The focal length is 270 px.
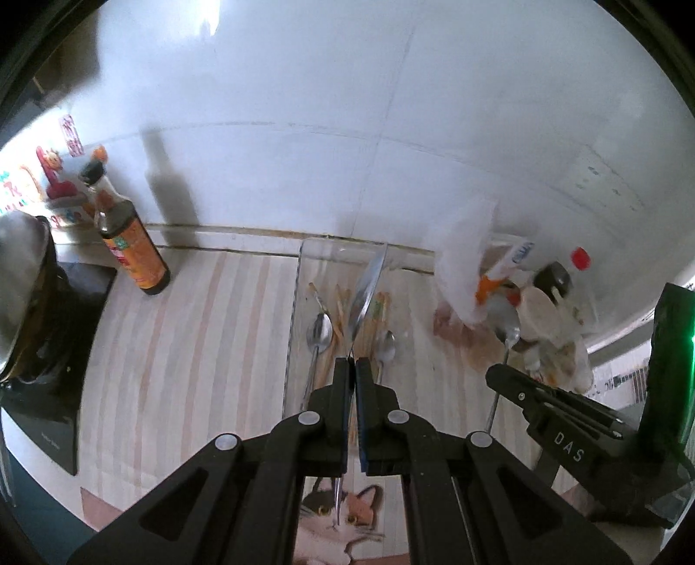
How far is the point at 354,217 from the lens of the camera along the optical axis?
379 millimetres

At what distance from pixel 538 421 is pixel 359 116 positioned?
1.001 feet

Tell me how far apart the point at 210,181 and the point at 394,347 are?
14.26 inches

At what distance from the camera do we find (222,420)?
300 mm

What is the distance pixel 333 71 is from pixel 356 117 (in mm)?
60

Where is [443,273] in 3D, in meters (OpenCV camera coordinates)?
(0.131, -0.031, 0.353)

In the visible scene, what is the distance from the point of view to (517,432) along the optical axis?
0.356 m

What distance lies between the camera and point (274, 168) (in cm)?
30.0

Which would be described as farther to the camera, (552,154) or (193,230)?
(193,230)

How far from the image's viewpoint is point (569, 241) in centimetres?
36.7

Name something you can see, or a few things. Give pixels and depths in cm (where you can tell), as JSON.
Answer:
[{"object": "clear tray", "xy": [299, 277]}, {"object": "dark sauce bottle", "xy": [130, 242], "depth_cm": 25.5}, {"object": "black cooktop", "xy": [51, 374]}, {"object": "metal spoon", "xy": [367, 286]}, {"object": "striped mat", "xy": [196, 347], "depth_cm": 33.8}]

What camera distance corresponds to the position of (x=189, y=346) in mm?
336

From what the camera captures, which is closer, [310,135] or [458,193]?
[310,135]

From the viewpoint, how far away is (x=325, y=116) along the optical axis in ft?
0.784

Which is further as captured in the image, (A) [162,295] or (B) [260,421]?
(A) [162,295]

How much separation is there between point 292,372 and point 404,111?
351 mm

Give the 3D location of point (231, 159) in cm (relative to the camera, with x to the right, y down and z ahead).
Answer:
(-14.7, -17.1, 28.1)

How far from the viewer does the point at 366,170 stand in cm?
30.5
